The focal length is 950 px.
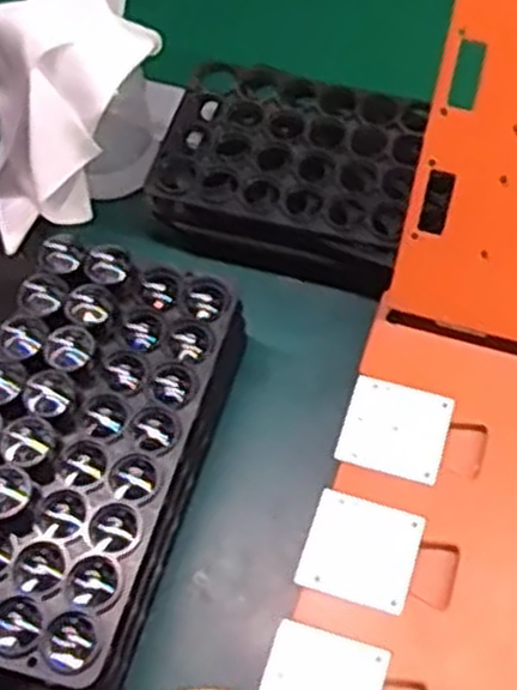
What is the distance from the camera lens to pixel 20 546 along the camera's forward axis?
41.4cm

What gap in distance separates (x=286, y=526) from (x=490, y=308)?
0.14 meters

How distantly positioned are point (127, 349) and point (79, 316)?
27mm

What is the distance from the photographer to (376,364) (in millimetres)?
463

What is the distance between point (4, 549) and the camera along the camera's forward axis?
0.41m

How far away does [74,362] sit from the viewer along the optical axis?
0.44m

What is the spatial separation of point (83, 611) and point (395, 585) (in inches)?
5.18

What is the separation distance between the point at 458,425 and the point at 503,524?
50 millimetres

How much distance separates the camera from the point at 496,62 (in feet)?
1.35

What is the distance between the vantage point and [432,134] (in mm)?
431

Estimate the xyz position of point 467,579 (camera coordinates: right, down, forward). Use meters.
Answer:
(0.092, 0.102, 0.413)

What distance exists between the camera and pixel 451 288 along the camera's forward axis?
0.45 metres

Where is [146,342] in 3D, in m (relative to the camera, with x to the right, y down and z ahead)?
(-0.052, -0.002, 0.457)

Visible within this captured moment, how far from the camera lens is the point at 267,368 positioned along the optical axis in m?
0.51

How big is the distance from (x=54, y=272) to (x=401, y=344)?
17.1 centimetres

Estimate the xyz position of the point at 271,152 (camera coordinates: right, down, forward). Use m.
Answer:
(0.008, -0.105, 0.517)

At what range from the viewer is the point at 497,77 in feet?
1.36
